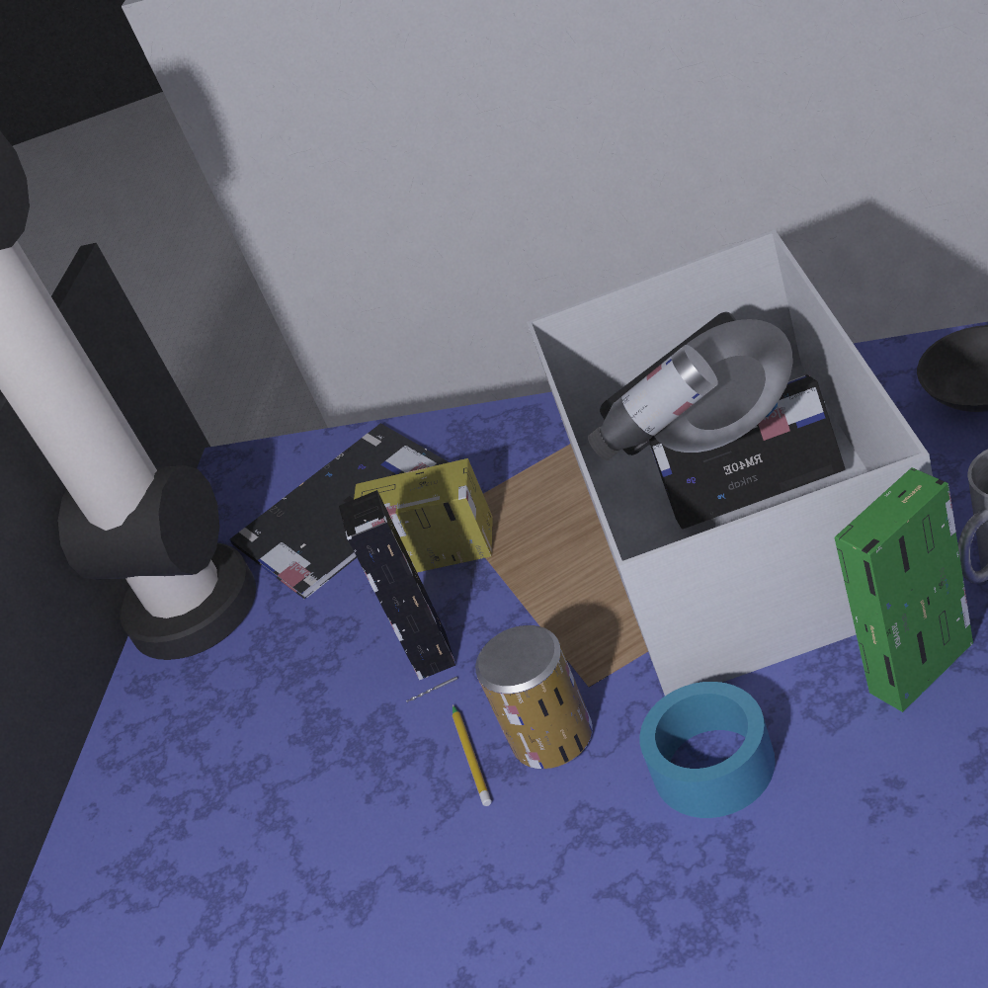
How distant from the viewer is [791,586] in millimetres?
1263

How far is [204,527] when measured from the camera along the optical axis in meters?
1.53

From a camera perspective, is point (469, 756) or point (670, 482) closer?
point (469, 756)

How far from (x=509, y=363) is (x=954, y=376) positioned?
75.2 cm

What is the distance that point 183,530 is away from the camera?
1496 mm

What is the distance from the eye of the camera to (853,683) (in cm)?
127.6

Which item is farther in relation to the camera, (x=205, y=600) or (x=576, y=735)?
(x=205, y=600)

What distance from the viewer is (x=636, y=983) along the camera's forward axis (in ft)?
3.71

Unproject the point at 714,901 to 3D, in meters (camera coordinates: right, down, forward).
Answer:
(0.169, 0.311, 1.163)

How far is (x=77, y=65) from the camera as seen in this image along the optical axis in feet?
15.34

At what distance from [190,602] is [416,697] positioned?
11.25 inches

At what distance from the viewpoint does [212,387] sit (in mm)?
3383

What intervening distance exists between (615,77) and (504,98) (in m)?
0.14

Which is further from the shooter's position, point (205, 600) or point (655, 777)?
point (205, 600)

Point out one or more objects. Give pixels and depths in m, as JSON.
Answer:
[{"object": "box", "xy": [437, 514], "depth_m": 1.493}]

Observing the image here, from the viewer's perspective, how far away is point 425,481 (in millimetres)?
1516

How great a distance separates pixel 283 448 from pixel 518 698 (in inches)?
25.27

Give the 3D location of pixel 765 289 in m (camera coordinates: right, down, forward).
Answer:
(0.273, -0.205, 1.534)
